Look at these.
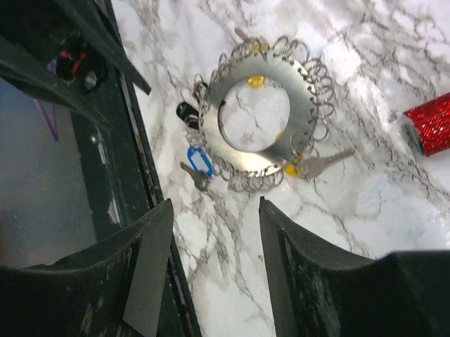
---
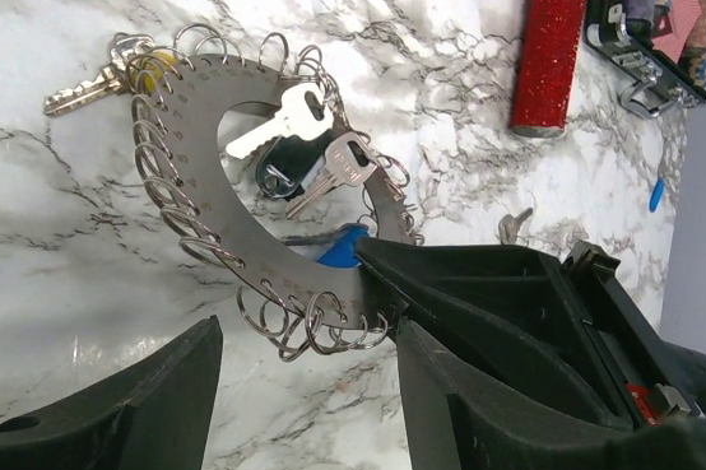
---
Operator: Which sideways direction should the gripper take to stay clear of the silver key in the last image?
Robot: right
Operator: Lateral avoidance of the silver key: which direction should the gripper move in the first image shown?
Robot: left
